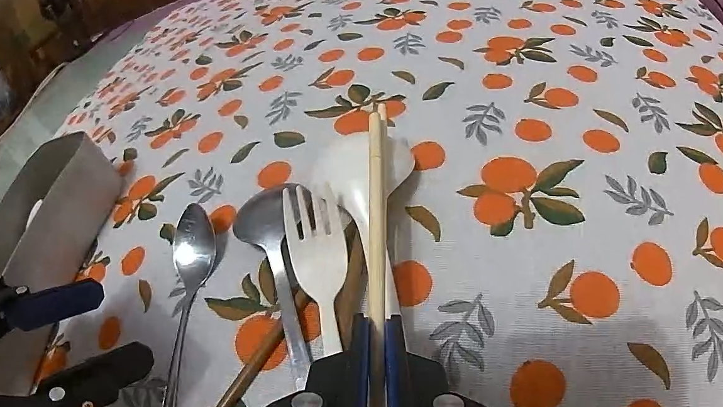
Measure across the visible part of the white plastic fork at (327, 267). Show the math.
Real size ~ 2.2 cm
Edges: (295, 274), (347, 264)
Size in the image = sqrt((347 - 295)**2 + (274 - 264)**2) = 53 px
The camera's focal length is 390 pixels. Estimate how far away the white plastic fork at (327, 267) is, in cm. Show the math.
Depth = focal length * real size / size in the image = 390 * 2.2 / 53 = 16.2 cm
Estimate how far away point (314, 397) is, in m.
0.080
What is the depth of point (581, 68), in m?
0.222
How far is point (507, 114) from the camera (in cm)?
20.8
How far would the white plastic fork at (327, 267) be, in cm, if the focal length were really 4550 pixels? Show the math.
Depth = focal length * real size / size in the image = 4550 * 2.2 / 53 = 188.9 cm
